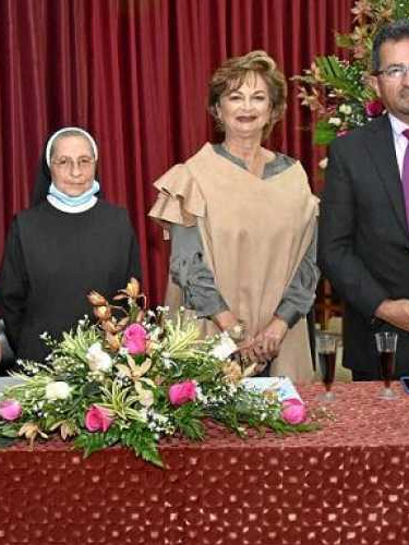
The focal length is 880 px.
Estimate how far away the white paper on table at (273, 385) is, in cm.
223.6
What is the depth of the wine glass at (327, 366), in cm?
218.8
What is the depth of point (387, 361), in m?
2.199
